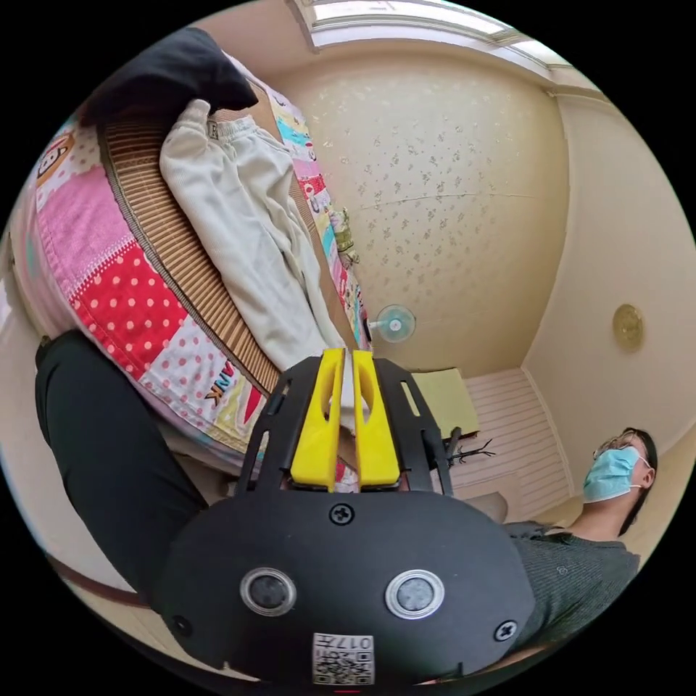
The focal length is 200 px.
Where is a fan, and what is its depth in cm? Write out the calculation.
Position in the image: (395, 322)
Opposite edges: (380, 311), (407, 338)
Apparent size = √((407 - 380)² + (338 - 311)²) = 38 px
Actual size ≈ 38.1 cm
Depth = focal length · actual size / apparent size = 200 · 38.1 / 38 = 200.5 cm
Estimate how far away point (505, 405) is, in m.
2.604
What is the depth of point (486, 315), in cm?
222.5
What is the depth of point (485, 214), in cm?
140.9
